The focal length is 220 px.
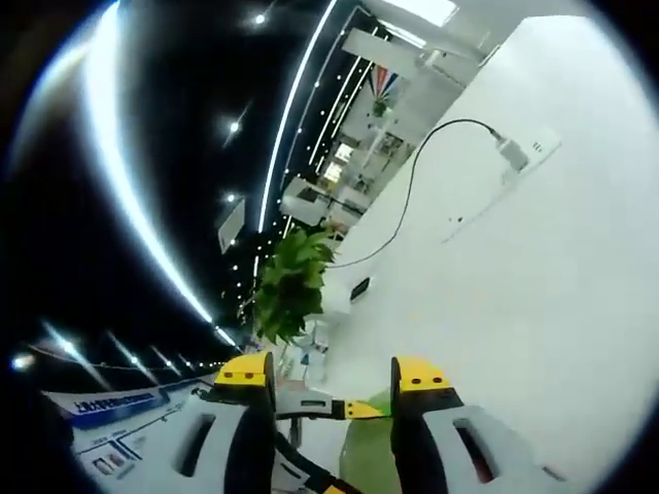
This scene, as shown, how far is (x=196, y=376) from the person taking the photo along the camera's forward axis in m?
3.861

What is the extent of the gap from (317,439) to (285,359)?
87.1cm

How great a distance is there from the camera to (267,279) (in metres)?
0.575

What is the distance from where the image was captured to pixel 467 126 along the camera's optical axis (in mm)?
445

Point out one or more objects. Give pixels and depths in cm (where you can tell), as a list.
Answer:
- potted plant [293, 283]: 57.6 cm
- green container [366, 458]

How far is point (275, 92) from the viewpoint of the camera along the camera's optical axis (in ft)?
9.304

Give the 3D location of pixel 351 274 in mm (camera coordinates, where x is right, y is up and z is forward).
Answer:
(37, -82, 901)

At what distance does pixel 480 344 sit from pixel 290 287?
1.588ft

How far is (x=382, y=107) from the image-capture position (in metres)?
3.000

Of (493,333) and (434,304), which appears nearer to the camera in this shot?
(493,333)

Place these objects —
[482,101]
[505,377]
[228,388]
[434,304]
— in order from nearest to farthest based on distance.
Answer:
[228,388] < [505,377] < [434,304] < [482,101]

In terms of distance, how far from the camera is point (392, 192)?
0.885 m

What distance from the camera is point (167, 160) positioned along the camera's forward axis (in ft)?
5.629

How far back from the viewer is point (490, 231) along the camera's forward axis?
0.268 meters

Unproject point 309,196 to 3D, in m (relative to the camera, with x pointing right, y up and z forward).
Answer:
(-0.642, 1.133, 4.074)

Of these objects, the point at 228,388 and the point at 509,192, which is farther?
the point at 509,192

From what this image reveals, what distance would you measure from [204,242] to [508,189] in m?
4.139

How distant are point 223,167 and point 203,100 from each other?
4.351 ft
